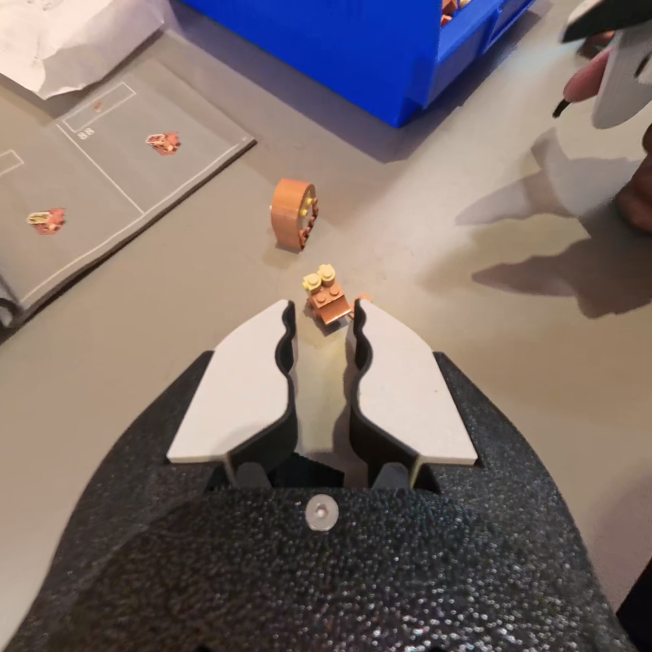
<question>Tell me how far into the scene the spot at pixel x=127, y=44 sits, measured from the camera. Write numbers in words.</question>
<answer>Two hundred twenty millimetres</answer>
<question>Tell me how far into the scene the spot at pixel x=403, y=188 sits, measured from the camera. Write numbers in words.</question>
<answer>One hundred eighty-eight millimetres</answer>
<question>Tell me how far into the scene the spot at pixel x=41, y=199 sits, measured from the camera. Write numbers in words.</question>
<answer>One hundred eighty-seven millimetres</answer>
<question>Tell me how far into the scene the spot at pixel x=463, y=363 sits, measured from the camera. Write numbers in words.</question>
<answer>One hundred fifty-five millimetres</answer>
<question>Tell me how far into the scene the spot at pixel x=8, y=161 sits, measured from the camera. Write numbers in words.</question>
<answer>One hundred ninety-seven millimetres</answer>
